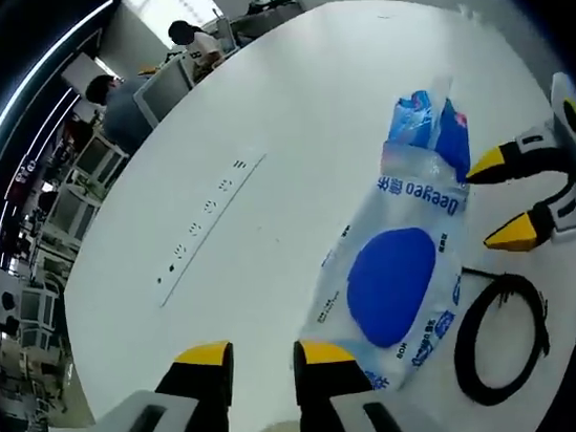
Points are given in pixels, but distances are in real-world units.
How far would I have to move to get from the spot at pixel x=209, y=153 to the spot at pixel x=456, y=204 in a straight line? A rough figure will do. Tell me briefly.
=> Roughly 42 cm.
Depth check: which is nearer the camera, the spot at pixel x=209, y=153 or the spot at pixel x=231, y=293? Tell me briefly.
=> The spot at pixel x=231, y=293 sits closer.
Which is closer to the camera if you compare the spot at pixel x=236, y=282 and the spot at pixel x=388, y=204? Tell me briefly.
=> The spot at pixel x=388, y=204 is the nearer one.
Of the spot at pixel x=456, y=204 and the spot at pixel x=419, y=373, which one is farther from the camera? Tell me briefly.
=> The more distant is the spot at pixel x=456, y=204.
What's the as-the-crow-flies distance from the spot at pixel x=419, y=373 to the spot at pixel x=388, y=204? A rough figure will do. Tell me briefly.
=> They're about 17 cm apart.
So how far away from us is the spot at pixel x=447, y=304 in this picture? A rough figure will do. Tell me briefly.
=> Depth: 15 cm.
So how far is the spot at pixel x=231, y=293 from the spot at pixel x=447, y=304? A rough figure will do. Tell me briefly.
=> The distance is about 24 cm.
